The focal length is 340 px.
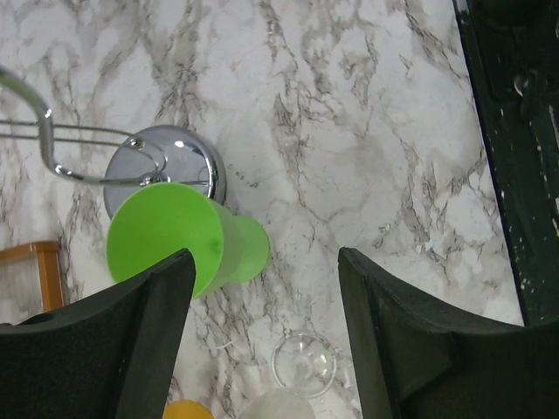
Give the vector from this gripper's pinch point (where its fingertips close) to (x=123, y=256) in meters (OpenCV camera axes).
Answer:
(-0.101, 0.010, 0.084)

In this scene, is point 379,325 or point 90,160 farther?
point 90,160

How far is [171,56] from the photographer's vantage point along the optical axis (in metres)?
0.427

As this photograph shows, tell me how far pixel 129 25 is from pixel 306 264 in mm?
383

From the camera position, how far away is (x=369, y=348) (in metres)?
0.101

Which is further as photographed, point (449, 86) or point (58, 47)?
point (58, 47)

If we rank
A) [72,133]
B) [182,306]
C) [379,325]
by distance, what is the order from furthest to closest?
1. [72,133]
2. [182,306]
3. [379,325]

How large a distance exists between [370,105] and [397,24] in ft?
0.325

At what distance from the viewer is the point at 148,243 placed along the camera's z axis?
0.246 m

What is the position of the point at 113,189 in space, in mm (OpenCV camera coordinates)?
(-196, -28, 394)

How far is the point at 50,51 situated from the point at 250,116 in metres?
0.304

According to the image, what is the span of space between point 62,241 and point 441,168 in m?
0.453

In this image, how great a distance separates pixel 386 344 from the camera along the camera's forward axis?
8.5cm

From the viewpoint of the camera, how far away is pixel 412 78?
0.373 meters

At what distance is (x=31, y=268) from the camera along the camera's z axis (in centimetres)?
42.5

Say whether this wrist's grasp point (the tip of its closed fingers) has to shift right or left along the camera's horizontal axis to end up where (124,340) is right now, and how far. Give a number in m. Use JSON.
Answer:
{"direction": "left", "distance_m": 0.031}

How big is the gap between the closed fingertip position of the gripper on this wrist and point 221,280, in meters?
0.096

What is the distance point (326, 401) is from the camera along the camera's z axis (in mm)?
349

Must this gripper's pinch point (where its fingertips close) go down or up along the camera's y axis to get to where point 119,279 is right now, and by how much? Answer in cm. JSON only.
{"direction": "down", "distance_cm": 2.5}

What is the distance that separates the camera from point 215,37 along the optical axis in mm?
419

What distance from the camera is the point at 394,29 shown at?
38.3 cm

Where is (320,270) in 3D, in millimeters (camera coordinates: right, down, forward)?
(40, 60, 366)

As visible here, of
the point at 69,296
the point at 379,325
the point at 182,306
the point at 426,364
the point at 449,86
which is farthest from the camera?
the point at 69,296

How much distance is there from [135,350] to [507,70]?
0.421 m

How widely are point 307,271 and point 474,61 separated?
0.289 meters

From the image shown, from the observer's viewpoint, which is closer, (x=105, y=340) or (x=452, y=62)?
(x=105, y=340)

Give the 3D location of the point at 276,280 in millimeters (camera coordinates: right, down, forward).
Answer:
(-7, 72, 372)
